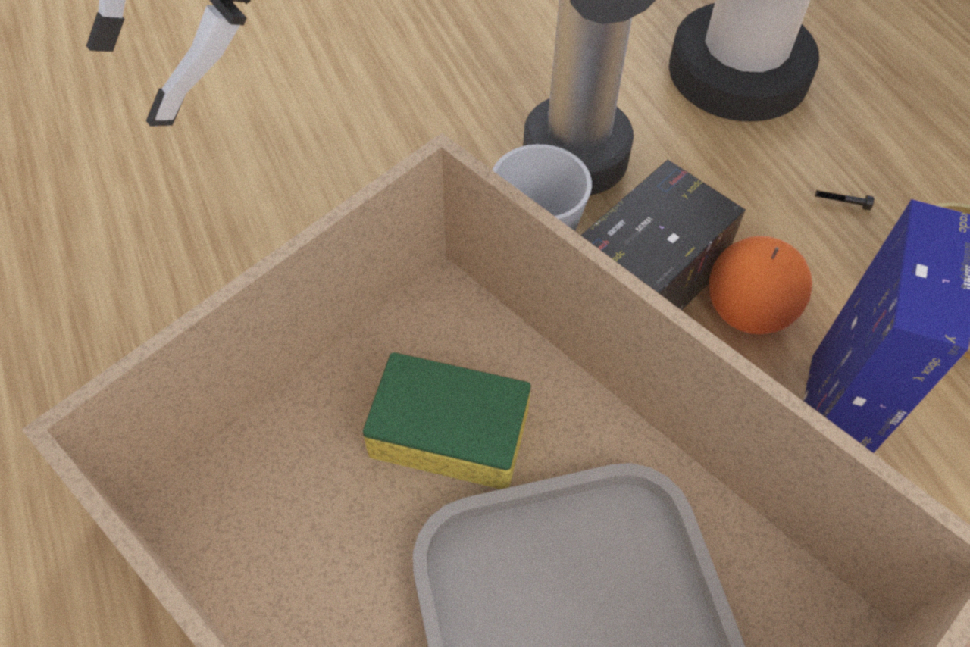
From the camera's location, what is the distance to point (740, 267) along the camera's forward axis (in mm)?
594

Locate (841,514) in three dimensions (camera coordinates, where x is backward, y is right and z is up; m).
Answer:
(-0.492, 0.198, -0.106)

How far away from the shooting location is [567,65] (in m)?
0.619

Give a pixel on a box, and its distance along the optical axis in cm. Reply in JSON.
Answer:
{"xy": [896, 327], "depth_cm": 43.7}

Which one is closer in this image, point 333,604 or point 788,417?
point 788,417

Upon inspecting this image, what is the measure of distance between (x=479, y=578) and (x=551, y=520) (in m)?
0.058

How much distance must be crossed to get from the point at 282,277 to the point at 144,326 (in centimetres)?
16.5

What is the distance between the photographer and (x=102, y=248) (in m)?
0.670

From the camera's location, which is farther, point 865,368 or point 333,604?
point 333,604

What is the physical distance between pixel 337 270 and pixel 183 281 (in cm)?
15.5

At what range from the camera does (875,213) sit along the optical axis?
69.6cm

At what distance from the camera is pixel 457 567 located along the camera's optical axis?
0.535 m

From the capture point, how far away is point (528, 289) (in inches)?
23.60

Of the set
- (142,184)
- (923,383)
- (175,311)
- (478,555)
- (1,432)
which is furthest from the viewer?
(142,184)

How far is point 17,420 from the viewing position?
0.592m

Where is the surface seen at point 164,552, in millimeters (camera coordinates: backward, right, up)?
(-541, -196, -140)

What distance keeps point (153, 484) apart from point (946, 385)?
536 mm

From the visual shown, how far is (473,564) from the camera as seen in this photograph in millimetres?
536
